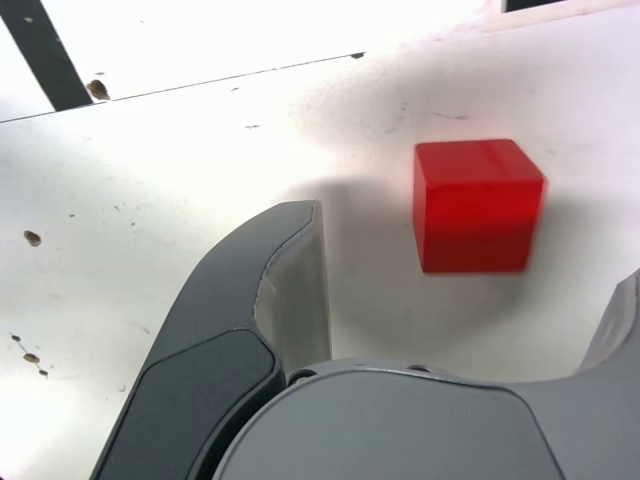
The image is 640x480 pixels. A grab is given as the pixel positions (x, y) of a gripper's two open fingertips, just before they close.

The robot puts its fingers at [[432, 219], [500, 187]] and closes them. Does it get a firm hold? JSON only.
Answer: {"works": false, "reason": "too_narrow"}

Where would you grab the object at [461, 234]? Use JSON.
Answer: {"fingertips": [[384, 237], [559, 164]]}

